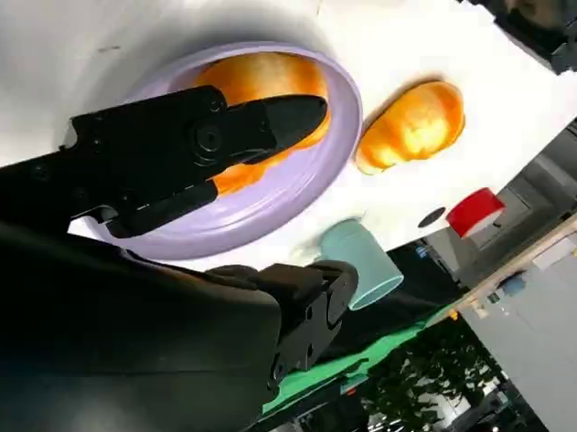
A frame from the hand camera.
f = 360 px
Q: distance camera the plate @ 297,194
Report lengths in m. Leave out the unit.
A: 0.325
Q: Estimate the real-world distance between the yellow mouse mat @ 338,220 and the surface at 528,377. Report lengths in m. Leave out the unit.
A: Not visible
